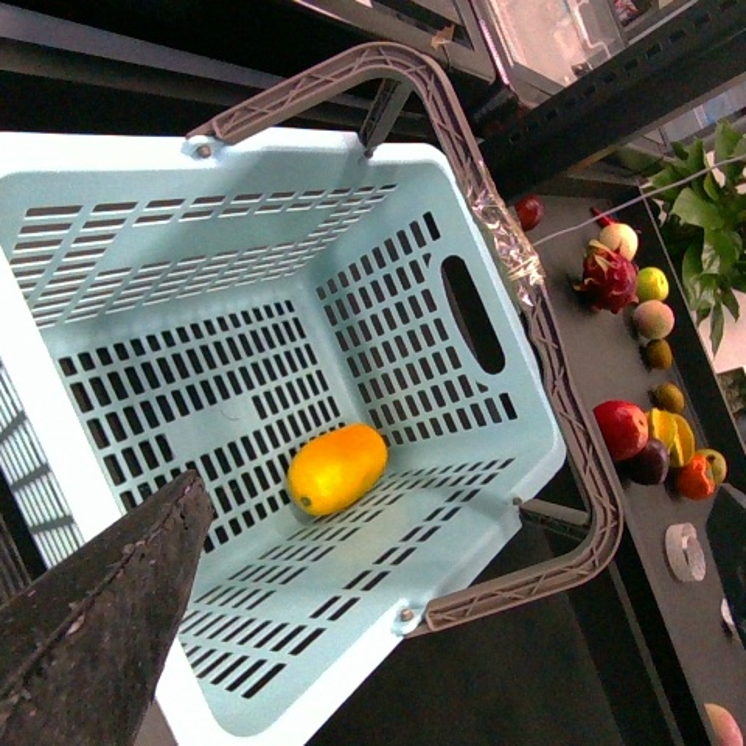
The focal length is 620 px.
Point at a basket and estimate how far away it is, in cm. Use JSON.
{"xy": [198, 303], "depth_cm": 51.7}
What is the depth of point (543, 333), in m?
0.296
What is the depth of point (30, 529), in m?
0.362
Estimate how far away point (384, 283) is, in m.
0.572
